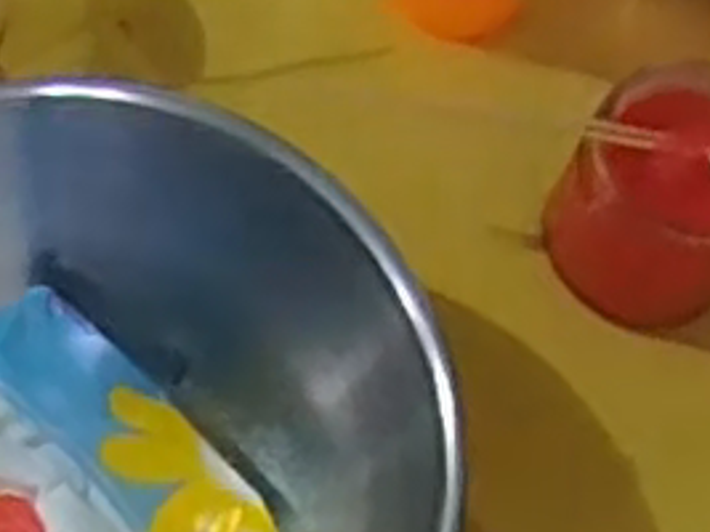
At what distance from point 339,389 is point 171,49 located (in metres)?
0.166

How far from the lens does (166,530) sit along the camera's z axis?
0.501 m

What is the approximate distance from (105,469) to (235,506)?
0.044 metres

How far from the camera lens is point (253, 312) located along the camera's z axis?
1.823 feet

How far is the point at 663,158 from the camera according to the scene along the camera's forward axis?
572mm

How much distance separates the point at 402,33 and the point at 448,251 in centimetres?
9.5

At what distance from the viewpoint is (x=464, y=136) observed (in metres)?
0.624

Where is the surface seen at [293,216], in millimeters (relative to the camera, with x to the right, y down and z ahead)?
(-19, -15, 525)

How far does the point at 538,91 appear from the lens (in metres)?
0.635

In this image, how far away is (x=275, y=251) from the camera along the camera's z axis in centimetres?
53.9

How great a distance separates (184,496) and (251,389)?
2.66 inches

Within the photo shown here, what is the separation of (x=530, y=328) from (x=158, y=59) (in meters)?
0.170

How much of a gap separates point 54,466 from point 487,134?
0.693 ft

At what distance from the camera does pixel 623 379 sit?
59.4 centimetres

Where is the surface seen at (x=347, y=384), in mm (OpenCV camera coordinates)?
(-3, 37, 533)

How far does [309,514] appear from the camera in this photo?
0.557 metres

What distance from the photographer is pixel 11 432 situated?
0.518 metres

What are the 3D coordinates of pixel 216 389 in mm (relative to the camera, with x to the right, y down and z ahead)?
(-48, 43, 576)
